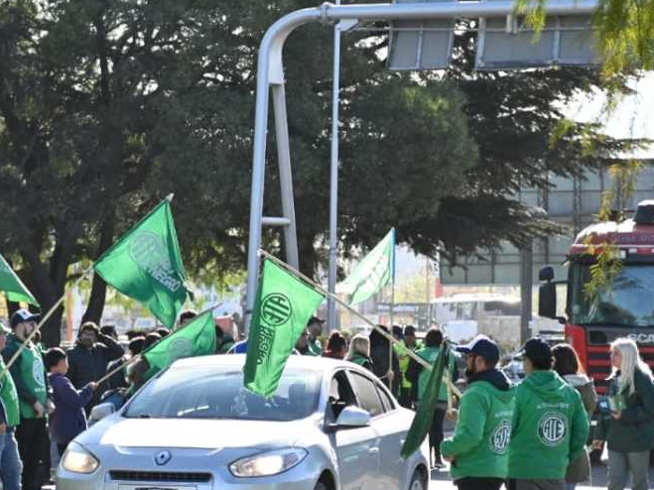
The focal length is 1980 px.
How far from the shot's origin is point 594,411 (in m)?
18.9

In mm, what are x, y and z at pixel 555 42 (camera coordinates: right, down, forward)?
(2803, -2492, 24429)

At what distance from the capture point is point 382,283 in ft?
88.5

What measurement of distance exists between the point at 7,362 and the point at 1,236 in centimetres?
2230

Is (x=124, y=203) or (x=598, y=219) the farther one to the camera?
(x=124, y=203)

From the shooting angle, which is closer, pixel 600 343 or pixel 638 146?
pixel 638 146

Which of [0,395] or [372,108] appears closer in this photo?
[0,395]

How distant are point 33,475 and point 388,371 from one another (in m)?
7.30

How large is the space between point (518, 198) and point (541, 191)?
0.89 metres

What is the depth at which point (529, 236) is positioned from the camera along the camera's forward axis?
4601 cm

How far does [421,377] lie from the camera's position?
25340 millimetres

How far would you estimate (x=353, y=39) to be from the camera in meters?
40.4

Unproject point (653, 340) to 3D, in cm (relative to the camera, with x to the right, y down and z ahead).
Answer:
(442, 130, 2691)

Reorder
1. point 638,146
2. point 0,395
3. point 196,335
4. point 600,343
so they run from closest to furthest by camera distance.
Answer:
point 638,146 → point 0,395 → point 196,335 → point 600,343

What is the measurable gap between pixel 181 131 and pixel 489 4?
15.8 meters

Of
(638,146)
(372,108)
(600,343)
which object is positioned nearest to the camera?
(638,146)

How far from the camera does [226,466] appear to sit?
1326 cm

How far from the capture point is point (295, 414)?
46.7 ft

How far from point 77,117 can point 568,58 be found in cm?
2038

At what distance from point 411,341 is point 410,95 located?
14454mm

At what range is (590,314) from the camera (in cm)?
2716

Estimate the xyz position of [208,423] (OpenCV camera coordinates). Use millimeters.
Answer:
(-840, 1268, 14052)

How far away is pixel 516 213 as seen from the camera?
1792 inches
